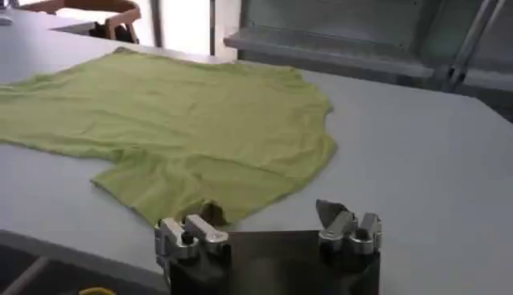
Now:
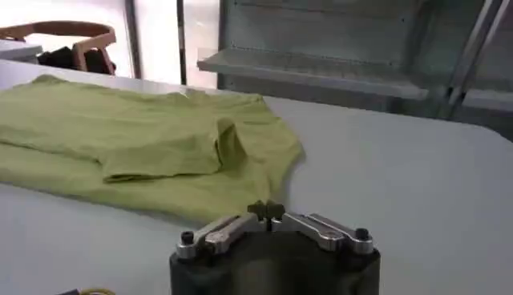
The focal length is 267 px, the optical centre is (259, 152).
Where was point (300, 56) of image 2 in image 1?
[316, 36]
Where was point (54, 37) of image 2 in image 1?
[81, 11]
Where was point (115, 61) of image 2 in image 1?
[138, 35]
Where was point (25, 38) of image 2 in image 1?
[56, 12]
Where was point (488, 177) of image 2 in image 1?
[466, 129]
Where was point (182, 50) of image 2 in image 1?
[213, 27]
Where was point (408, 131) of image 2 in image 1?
[411, 98]
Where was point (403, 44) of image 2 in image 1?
[413, 26]
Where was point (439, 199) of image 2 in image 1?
[428, 139]
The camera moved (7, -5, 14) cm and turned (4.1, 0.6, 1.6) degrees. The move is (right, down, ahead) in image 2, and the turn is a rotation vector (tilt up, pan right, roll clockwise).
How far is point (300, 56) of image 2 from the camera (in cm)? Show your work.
In image 1: (316, 36)
Lens distortion: small
With the camera's turn undone = (316, 36) rotated by (-4.1, -0.6, -1.6) degrees = (309, 57)
Disparity in x = 309 - 300 = 9 px, too small to triangulate
Depth by eye ~ 130.3 cm
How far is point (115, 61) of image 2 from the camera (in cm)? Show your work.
In image 1: (138, 35)
Lens distortion: small
With the camera's turn undone = (138, 35) rotated by (-4.1, -0.6, -1.6) degrees = (135, 60)
Disparity in x = 135 - 115 = 20 px
Pixels from centre = 135 - 259 = -124 px
Depth = (focal length * move right - pixels from centre * move ahead) / disparity = (267 * 7 - (-124) * 14) / 20 = (1869 - (-1736)) / 20 = 3605 / 20 = 180.2 cm
